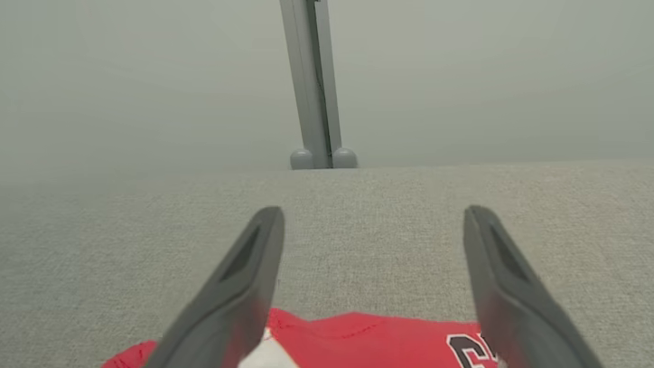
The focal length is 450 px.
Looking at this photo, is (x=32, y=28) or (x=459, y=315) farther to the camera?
(x=32, y=28)

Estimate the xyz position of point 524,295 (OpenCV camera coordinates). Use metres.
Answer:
(0.035, 0.020, 0.077)

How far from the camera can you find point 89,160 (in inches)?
32.37

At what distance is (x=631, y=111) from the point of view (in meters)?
0.63

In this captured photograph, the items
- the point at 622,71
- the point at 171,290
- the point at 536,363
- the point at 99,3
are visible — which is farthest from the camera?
the point at 99,3

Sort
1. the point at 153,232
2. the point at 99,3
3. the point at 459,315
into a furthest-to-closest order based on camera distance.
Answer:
the point at 99,3
the point at 153,232
the point at 459,315

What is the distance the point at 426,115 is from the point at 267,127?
26.1 cm

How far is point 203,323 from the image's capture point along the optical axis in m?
0.07

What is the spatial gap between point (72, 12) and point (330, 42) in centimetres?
39.4

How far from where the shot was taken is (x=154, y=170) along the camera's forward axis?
81.0 centimetres

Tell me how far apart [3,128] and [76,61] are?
211 millimetres

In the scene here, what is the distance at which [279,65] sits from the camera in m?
0.69

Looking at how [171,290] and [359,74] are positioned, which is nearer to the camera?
[171,290]

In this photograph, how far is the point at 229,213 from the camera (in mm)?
345

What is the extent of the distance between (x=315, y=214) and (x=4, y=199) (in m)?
0.31

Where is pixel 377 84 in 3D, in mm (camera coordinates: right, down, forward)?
(77, -154, 678)

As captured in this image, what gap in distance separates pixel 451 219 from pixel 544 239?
0.206 ft

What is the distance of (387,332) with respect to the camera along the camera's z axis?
160 millimetres

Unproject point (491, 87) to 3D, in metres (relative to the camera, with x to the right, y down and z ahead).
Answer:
(0.248, -0.147, 0.650)

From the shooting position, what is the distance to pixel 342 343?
15.1 centimetres

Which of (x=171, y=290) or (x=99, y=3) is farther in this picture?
(x=99, y=3)

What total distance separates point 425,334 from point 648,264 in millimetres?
181

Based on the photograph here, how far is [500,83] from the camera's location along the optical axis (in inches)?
25.45
